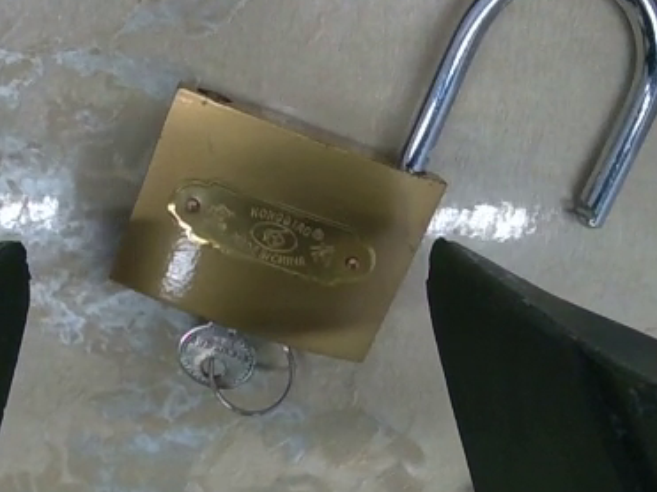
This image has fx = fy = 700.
Operator: Check whether the padlock near (x=273, y=230) lies right of the TCP.
Robot: yep
Operator: How far must the jaws travel forward to reach the level of the padlock near (x=273, y=230)? [centimetres] Leave out the unit.
Robot: 1.0
